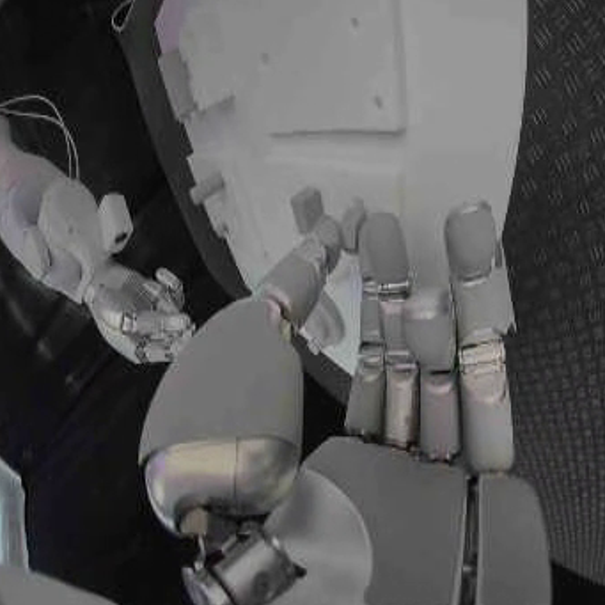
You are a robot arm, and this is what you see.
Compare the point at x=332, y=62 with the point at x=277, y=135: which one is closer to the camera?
The point at x=332, y=62

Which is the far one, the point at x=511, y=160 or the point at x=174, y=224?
The point at x=174, y=224

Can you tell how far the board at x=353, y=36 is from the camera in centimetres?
~7.7 centimetres

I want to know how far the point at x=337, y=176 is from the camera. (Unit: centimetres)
~12.7 centimetres

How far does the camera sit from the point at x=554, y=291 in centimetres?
~7.1 centimetres

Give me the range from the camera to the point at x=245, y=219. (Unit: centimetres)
~25.2 centimetres

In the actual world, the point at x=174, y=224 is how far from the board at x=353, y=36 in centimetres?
~128.5 centimetres

